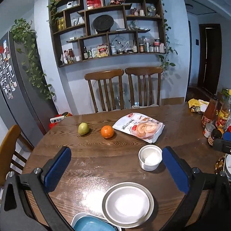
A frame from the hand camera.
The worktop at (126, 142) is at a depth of 48 centimetres.
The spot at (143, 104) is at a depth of 138 centimetres.
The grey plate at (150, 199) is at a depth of 22 centimetres.
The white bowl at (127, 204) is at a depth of 25 centimetres.
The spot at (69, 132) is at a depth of 58 centimetres.
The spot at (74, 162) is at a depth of 41 centimetres.
